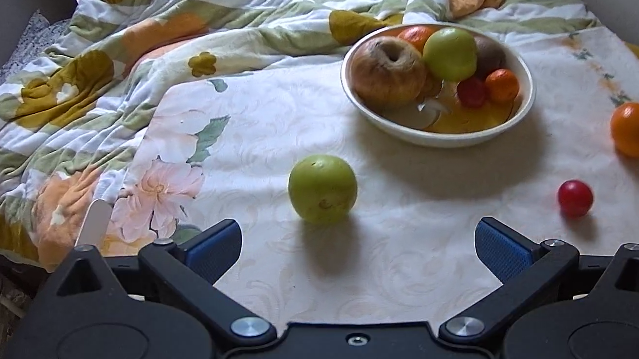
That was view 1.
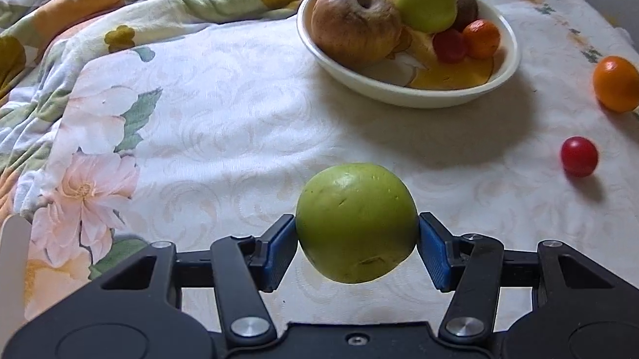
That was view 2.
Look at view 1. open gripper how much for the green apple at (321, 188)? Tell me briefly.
I'd say 49 millimetres.
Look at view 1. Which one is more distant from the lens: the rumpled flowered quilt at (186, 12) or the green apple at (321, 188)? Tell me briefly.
I think the rumpled flowered quilt.
